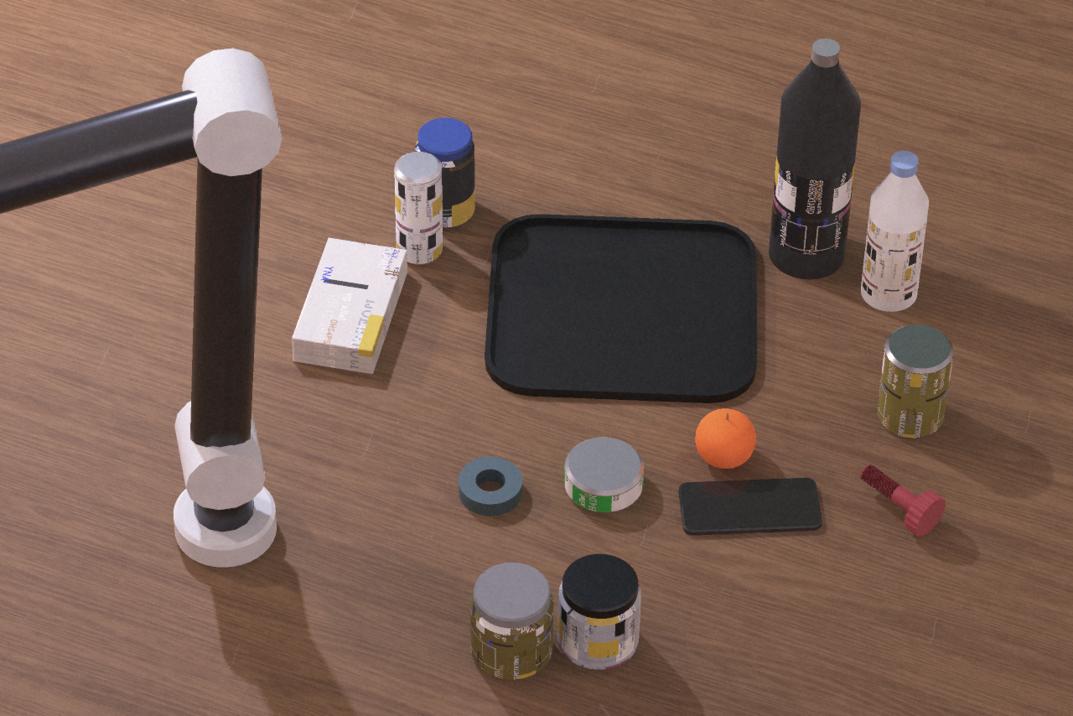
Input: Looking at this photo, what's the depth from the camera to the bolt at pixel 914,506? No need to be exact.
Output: 12 feet
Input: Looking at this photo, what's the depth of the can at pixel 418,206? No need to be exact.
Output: 13 feet
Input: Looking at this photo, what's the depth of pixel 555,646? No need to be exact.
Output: 12 feet
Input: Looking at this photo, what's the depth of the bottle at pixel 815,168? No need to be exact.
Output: 13 feet
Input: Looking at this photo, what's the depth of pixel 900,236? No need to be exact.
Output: 13 feet
